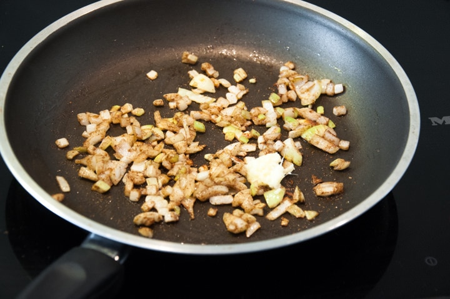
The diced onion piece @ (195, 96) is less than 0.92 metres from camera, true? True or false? true
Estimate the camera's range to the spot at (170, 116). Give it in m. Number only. 0.421
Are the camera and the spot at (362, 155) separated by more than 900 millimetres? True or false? false
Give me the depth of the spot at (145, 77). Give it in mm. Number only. 443
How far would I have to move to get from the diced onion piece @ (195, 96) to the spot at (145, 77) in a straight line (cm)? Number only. 3.7
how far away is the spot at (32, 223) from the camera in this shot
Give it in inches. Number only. 14.1
